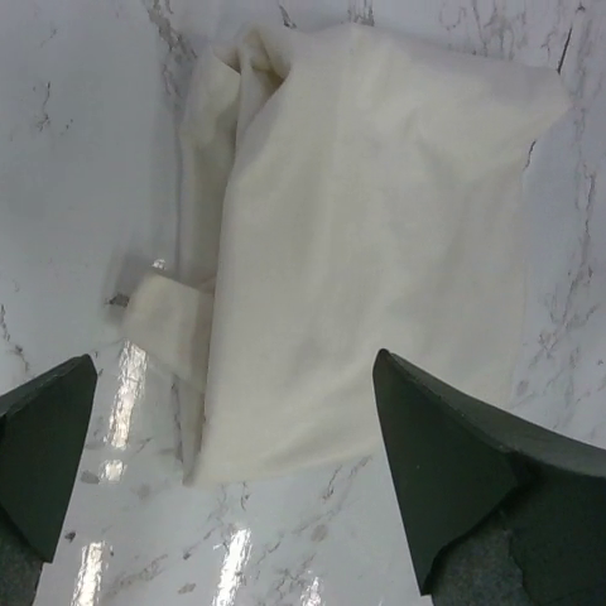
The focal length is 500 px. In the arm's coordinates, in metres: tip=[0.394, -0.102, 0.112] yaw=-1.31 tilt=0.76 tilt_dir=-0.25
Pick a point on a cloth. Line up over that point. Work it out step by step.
Cloth: at (354, 154)
Going straight down, the gripper lands at: (150, 303)
Error right in the image ~ 0.090 m
Error up in the image ~ 0.066 m
Image right, in the arm's axes = (cos(yaw), sin(yaw)) = (cos(-1.31), sin(-1.31)) = (0.258, -0.966)
Image up, in the arm's axes = (-sin(yaw), cos(yaw)) = (0.966, 0.258)
Move = error right * image right + error up * image up = 0.090 * (0.258, -0.966) + 0.066 * (0.966, 0.258) = (0.087, -0.070) m
New position = tip + move = (0.394, -0.102) + (0.087, -0.070) = (0.481, -0.172) m
Length of the move = sqrt(0.087**2 + (-0.070)**2) = 0.112 m
Lined up before moving (within 0.02 m)? 0.112 >= 0.02, so no
